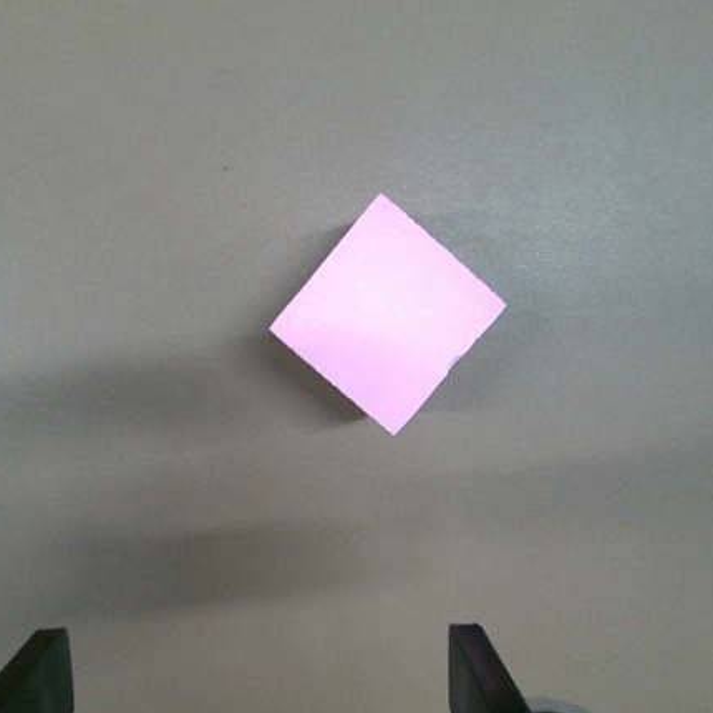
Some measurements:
[INFO] required lateral move for the light pink block: right
[INFO] the light pink block offset above or below gripper aim (wrist camera) (inches; count up as positive): 3.3
[INFO] forward end effector travel left to the light pink block (inches): 2.9
